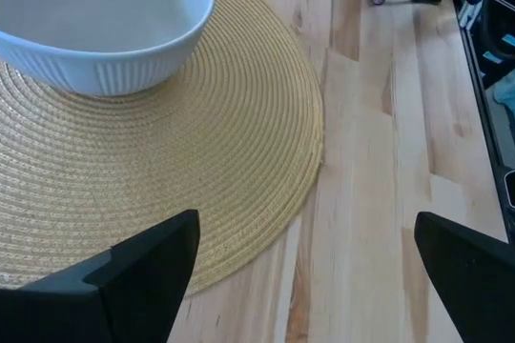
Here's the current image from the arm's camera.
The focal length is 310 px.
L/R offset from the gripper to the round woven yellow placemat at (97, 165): Left: 0.135 m
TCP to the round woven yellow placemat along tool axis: 0.097 m
